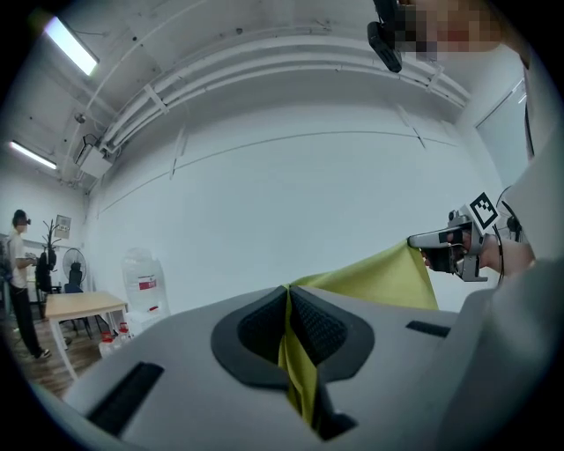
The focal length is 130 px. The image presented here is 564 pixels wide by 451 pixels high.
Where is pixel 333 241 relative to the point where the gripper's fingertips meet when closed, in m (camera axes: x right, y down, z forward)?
(0.293, 0.053, 0.653)

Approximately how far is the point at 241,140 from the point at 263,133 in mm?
199

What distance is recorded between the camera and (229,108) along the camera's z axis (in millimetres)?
1143

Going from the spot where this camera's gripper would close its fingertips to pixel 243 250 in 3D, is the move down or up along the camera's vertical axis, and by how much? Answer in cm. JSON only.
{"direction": "down", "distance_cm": 11.6}

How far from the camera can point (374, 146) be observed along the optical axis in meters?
0.860

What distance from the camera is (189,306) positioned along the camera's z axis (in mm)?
772

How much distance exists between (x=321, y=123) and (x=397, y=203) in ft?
2.878

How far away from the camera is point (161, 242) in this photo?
904 millimetres

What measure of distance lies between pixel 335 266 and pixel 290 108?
141.2 centimetres

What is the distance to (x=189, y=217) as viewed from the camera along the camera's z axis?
912 millimetres

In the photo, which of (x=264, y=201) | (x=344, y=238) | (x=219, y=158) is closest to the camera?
(x=344, y=238)

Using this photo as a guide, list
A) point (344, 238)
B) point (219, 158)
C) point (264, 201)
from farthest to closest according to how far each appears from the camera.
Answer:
point (219, 158) > point (264, 201) > point (344, 238)

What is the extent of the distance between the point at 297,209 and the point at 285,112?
980mm

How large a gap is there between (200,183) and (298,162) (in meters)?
0.797

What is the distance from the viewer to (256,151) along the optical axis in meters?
0.960

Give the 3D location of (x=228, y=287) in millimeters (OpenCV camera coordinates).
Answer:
(-353, 412, 776)

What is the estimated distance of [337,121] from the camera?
37.24 inches

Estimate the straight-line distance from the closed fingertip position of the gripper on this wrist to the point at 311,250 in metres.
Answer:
0.686

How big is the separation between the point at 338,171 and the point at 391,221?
496 mm

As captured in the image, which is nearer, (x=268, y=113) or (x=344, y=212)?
(x=344, y=212)

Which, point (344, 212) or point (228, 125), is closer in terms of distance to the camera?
point (344, 212)

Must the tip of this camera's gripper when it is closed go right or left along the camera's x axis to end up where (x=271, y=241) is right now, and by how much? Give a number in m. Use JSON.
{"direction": "left", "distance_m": 0.078}

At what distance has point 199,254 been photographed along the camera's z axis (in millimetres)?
844

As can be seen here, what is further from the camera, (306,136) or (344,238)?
(306,136)

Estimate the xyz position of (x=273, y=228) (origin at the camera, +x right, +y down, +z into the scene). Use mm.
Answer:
(-60, 28, 822)

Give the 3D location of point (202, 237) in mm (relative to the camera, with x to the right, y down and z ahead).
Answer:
(-581, 96, 866)

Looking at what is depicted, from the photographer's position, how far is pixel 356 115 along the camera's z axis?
946 millimetres
